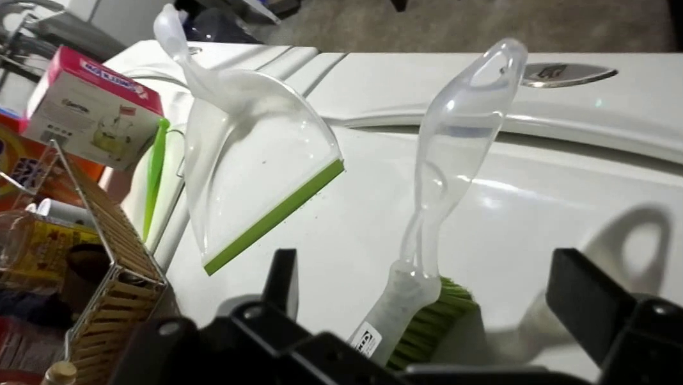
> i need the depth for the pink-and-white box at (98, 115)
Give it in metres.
Depth: 0.651 metres.
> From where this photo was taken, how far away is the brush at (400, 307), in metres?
That's 0.245 metres.
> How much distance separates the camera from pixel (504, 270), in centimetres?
Depth: 30.2 centimetres.
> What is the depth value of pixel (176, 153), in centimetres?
I'd say 61.0 centimetres.
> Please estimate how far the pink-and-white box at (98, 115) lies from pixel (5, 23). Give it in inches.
Straight line: 64.9 inches.
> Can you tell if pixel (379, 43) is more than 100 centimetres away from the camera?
yes
